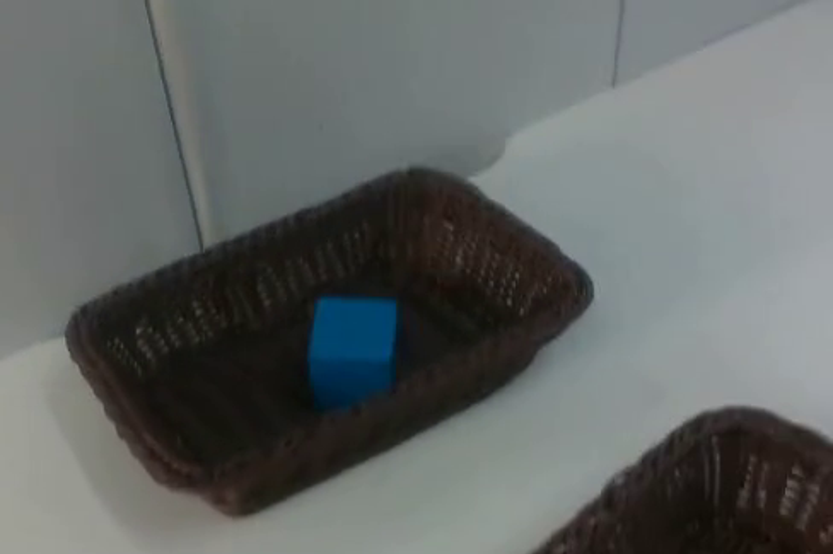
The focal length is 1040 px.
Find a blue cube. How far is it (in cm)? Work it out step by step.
Location: (352, 338)
Opposite edges: (309, 353), (393, 353)
Size in the image = 393 − 309 = 84 px
True size ≈ 4.9 cm
Depth = focal length × true size / size in the image = 1040 × 4.9 / 84 = 60.7 cm
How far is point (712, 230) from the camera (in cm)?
76.0
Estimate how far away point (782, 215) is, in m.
0.76
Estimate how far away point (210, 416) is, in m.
0.66
